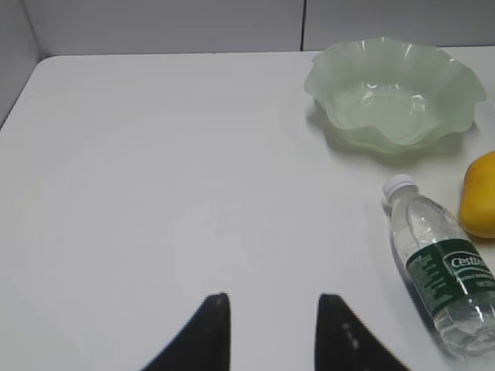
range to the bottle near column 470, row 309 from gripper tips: 278 millimeters
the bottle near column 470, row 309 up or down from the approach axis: down
